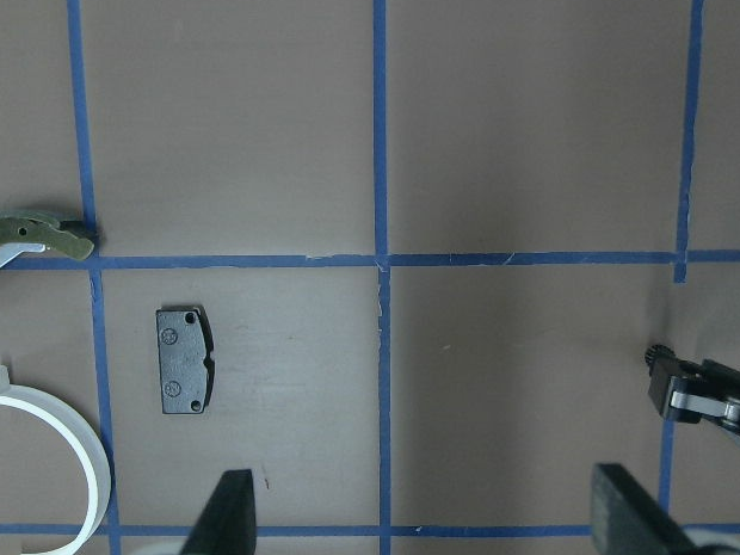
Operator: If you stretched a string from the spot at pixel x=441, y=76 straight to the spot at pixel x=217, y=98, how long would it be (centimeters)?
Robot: 17.7 centimeters
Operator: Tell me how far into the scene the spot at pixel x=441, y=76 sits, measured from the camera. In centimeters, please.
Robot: 43.4 centimeters
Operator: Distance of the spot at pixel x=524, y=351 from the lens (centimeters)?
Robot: 46.1 centimeters
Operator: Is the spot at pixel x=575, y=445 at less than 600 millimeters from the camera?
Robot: Yep
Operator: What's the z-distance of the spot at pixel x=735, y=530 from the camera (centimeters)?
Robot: 47.6 centimeters
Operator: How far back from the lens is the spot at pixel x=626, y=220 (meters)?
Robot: 0.444 meters
